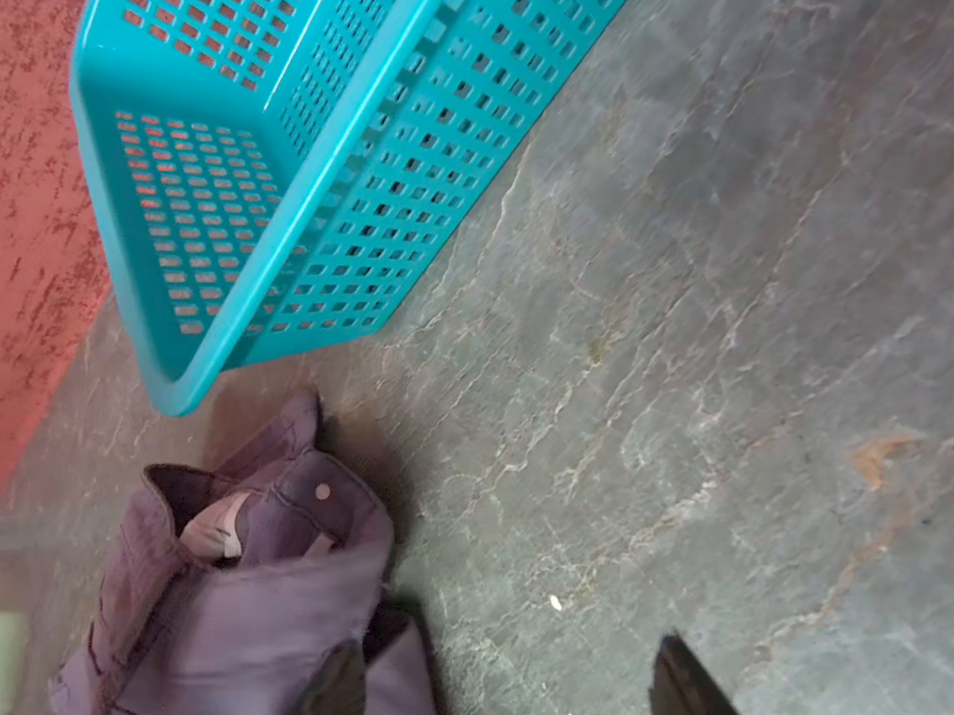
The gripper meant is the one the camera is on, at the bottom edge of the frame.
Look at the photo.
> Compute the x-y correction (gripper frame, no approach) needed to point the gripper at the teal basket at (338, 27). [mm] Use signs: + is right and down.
[-104, -103]
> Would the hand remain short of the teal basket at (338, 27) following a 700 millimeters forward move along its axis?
No.
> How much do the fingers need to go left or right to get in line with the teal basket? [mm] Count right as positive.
-104
